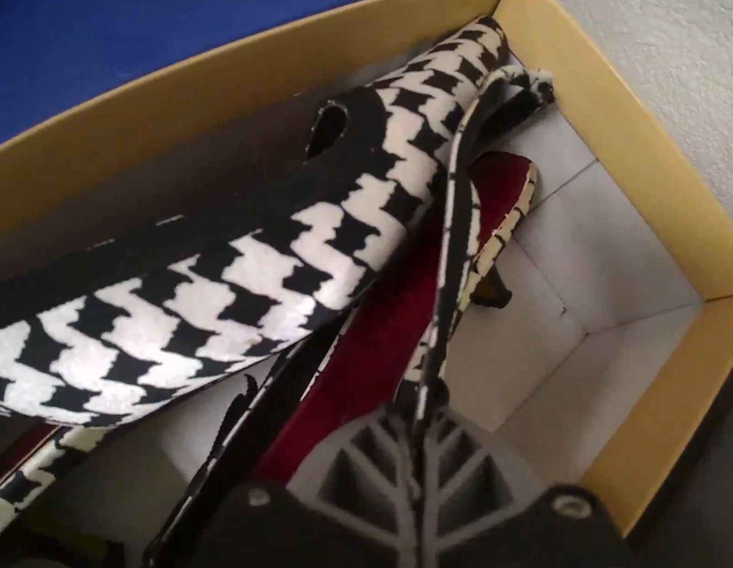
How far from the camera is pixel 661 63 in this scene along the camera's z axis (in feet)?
0.617

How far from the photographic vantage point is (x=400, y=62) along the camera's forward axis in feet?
0.510

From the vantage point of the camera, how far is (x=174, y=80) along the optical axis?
104 mm

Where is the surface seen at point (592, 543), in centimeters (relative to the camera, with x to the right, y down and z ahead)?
(3.5, 4.1, 6.3)

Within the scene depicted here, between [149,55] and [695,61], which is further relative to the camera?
[695,61]

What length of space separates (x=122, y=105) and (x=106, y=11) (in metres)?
0.028

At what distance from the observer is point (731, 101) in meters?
0.171

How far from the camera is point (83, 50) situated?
98 mm

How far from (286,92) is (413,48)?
0.052 m

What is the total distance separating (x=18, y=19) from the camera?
0.097 metres

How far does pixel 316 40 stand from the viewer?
4.76 inches

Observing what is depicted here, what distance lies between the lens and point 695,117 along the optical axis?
0.189m

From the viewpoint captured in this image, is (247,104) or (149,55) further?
(247,104)

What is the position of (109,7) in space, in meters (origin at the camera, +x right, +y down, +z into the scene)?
(-0.065, -0.069, 0.103)

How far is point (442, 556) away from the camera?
65 millimetres

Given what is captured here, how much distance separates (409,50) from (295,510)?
0.481 feet

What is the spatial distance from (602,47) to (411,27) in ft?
0.444

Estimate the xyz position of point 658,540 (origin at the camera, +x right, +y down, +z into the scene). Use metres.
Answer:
(0.079, 0.071, 0.104)

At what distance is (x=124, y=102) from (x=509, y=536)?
0.119 m

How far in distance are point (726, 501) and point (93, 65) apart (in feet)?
0.628

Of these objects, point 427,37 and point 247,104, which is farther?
point 427,37

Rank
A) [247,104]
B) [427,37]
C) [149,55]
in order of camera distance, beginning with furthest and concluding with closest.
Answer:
[427,37], [247,104], [149,55]

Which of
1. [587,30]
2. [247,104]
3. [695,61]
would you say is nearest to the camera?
[247,104]
